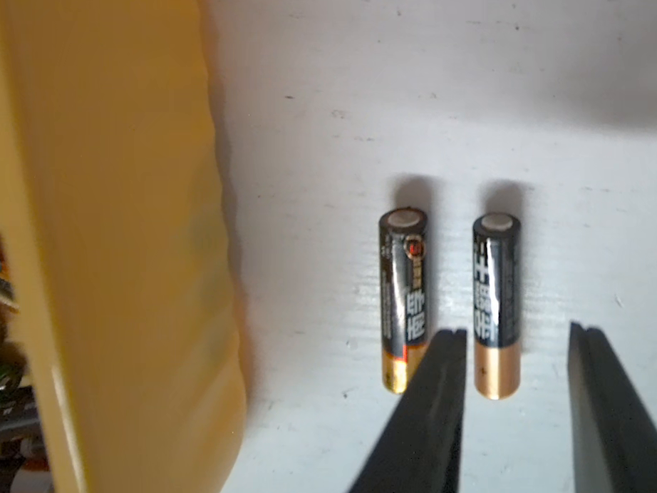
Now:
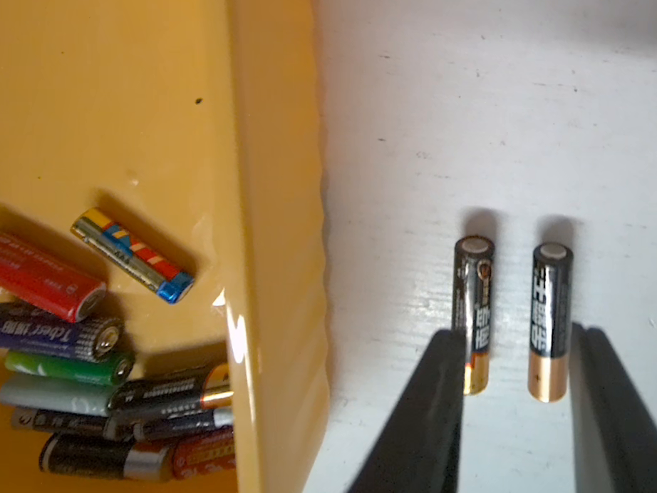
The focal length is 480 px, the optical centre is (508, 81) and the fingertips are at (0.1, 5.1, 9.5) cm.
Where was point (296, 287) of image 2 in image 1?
[167, 286]
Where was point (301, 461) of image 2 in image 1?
[204, 475]
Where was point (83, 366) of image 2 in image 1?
out of view
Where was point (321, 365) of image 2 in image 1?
[226, 367]
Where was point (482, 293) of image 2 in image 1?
[413, 275]
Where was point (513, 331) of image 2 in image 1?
[457, 317]
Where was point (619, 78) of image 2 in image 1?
[569, 10]
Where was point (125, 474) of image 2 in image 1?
out of view
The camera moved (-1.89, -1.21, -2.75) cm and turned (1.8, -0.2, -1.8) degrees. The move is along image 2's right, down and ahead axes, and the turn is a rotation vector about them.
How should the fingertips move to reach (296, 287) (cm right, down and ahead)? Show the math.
In image 1: (167, 286)
Lens distortion: small
Corrected for the turn = (167, 286) rotated by (-1.8, 0.2, 1.8) degrees = (158, 293)
Parallax in x = 158 − 296 = -138 px
Pixels from centre = 158 − 508 = -350 px
Depth = (focal length × move right − pixels from centre × move ahead) ÷ parallax = (480 × (-1.89) − (-350) × (-2.75)) ÷ (-138) = (-907.2 − 962.5) ÷ (-138) = -1869.7 ÷ (-138) = 13.5 cm
Right of the camera ≈ -6.0 cm
Down from the camera ≈ 5.5 cm
From the fingertips = (right, down, depth) − fingertips = (-6.0, 5.5, 13.5) − (0.1, 5.1, 9.5) = (-6.1, 0.4, 4.0) cm
Between the fingers? no
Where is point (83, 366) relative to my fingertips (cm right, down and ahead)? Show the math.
In image 1: out of view, so can't triangulate
Estimated depth ≈ 17.2 cm
Right of the camera ≈ -15.3 cm
Down from the camera ≈ 9.5 cm
From the fingertips = (right, down, depth) − fingertips = (-15.3, 9.5, 17.2) − (0.1, 5.1, 9.5) = (-15.4, 4.4, 7.7) cm
Between the fingers? no
